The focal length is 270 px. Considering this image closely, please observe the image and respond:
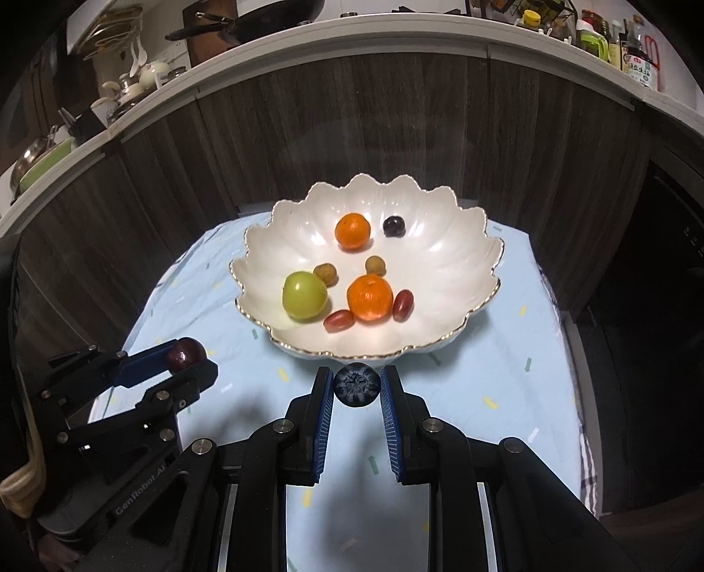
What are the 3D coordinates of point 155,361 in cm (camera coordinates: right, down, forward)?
(-12.7, 3.7, 13.5)

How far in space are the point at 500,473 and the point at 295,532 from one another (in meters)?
0.180

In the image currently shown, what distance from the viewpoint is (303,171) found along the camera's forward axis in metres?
0.526

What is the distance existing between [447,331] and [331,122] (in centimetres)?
44.9

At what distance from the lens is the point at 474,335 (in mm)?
248

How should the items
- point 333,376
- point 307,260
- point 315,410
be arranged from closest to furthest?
1. point 315,410
2. point 333,376
3. point 307,260

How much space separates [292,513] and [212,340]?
207 millimetres

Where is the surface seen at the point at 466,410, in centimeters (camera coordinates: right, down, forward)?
(9.3, 9.0, 20.2)

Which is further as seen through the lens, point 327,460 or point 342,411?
point 342,411

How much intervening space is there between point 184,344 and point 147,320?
0.848 ft

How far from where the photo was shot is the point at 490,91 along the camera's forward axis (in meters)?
0.322

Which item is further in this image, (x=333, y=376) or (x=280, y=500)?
(x=333, y=376)

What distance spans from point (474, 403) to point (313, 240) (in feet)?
0.914

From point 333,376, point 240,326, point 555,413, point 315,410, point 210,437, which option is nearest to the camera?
point 315,410

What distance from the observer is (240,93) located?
388 millimetres

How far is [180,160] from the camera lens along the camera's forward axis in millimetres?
517

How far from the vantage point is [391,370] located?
114mm

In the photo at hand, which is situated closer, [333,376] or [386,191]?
[333,376]

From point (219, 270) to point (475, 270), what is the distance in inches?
13.55

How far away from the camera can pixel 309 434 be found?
7.7 cm

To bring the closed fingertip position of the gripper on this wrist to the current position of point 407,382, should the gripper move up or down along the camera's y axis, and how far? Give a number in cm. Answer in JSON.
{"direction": "down", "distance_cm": 3.3}

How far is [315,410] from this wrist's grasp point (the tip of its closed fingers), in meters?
0.044

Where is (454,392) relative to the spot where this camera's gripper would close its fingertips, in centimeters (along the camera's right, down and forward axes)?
(8.4, 4.0, 8.6)

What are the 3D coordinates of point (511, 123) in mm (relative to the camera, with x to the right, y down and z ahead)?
(285, -330, 355)

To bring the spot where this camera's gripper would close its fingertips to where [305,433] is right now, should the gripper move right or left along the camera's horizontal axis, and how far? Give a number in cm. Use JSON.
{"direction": "left", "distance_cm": 1.7}

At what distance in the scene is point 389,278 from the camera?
0.311 m

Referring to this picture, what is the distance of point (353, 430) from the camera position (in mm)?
207
